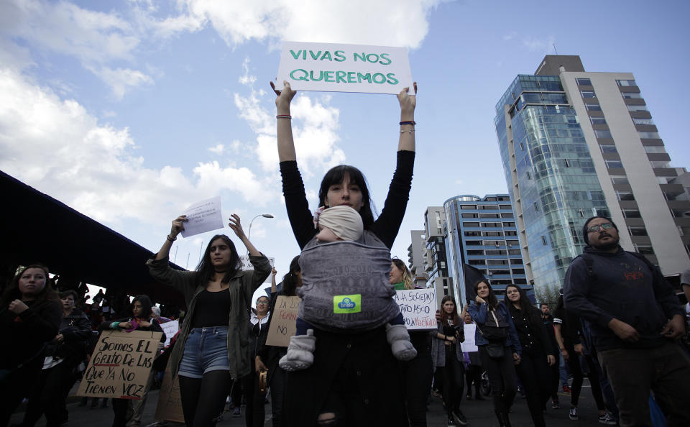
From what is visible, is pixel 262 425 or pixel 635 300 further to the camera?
pixel 262 425

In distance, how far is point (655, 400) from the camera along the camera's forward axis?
280 cm

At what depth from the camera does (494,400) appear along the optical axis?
4.64 meters

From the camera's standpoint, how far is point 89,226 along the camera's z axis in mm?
8430

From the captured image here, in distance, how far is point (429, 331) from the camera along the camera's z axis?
4.85 metres

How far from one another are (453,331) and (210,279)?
201 inches

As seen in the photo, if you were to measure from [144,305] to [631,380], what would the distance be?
19.4 ft

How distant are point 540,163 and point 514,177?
8962mm

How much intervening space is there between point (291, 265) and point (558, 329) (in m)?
5.38

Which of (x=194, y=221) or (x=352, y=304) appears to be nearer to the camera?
(x=352, y=304)

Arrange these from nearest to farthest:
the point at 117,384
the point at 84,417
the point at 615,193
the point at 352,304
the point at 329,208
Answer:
the point at 352,304, the point at 329,208, the point at 117,384, the point at 84,417, the point at 615,193

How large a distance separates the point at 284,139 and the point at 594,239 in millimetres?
2948

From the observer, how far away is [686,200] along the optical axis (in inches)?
2240

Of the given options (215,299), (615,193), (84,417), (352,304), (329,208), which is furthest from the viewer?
(615,193)

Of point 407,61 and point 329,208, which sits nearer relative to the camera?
point 329,208

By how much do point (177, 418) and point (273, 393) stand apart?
3.50 ft

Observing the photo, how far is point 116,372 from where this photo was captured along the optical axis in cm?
419

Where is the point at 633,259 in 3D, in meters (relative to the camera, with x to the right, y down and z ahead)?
(2.54, 0.40, 3.07)

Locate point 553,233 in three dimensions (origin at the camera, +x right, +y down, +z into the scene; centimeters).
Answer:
(3399, 323, 5709)

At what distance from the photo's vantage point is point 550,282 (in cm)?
5750

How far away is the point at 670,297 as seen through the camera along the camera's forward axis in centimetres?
299

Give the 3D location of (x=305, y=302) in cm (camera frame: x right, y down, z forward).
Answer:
(-15, 35, 137)

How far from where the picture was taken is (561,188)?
57.4m
